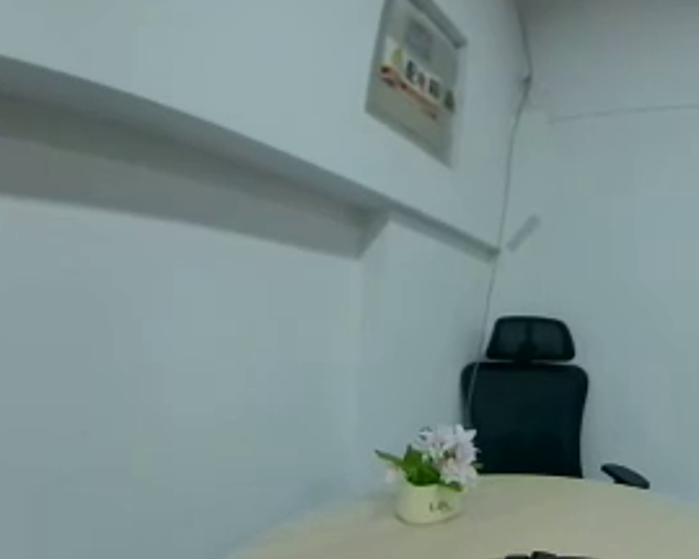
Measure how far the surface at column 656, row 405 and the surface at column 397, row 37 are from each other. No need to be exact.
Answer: about 1.6 meters
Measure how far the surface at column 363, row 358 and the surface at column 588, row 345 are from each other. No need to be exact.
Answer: about 0.9 meters
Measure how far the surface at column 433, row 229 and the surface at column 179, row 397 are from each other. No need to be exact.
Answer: about 0.9 meters
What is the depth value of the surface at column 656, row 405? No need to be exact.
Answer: about 1.1 meters
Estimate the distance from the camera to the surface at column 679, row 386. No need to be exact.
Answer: about 1.1 meters
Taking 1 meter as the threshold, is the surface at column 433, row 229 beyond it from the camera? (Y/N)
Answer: Y
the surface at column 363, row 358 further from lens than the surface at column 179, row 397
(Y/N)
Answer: Y
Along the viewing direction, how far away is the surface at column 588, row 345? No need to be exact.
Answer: about 1.4 meters
